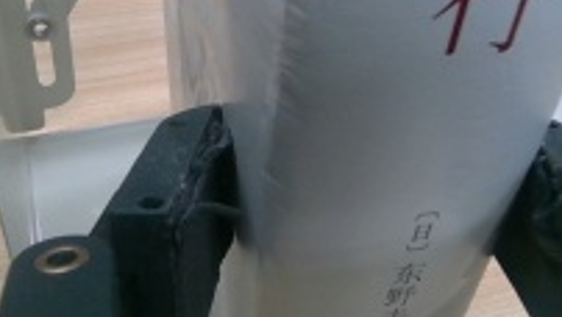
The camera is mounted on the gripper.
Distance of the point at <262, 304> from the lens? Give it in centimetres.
Approximately 8.9 cm
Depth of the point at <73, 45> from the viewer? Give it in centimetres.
Approximately 30.9 cm
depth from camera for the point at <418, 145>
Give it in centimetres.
Approximately 6.9 cm
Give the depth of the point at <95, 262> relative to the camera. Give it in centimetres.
Approximately 6.8 cm
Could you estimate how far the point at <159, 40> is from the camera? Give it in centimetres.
Approximately 31.9 cm
